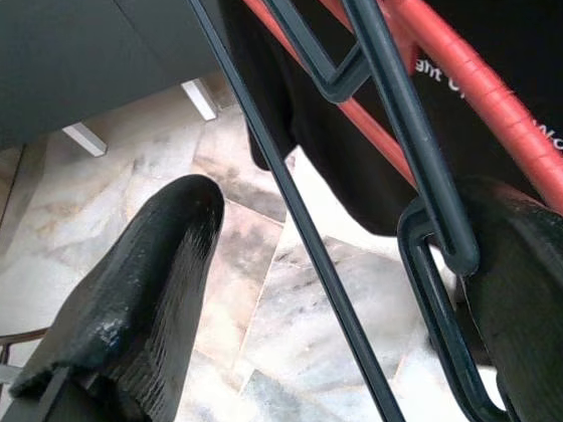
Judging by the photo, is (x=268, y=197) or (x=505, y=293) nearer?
(x=505, y=293)

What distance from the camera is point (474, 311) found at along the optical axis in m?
0.08

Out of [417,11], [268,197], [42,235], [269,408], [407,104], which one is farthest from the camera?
[42,235]

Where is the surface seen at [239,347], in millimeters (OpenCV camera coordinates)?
(-85, 280, 837)

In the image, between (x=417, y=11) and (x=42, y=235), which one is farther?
(x=42, y=235)

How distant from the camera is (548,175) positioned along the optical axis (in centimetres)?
8.6

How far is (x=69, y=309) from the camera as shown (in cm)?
6.2

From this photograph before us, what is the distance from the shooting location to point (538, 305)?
6.5 centimetres

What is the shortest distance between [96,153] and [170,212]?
130.7 centimetres

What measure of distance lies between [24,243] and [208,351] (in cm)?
72.7

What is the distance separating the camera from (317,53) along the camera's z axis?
106 mm

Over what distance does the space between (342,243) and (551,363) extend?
0.80 meters

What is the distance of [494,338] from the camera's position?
0.08 meters

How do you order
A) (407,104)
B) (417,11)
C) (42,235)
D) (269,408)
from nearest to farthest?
(407,104), (417,11), (269,408), (42,235)

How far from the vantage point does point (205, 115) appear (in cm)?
115.6

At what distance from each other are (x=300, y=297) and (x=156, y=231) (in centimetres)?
79.3

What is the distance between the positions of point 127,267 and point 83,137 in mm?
1252

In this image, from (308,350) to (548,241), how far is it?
76.8 centimetres

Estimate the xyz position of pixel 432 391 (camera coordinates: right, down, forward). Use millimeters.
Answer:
(254, 302, 682)

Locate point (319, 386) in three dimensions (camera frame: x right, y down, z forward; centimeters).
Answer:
(7.0, 32.3, 75.0)

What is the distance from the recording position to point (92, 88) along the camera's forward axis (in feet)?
3.08

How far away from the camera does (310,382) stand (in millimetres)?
759

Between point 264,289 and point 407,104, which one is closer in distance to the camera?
point 407,104
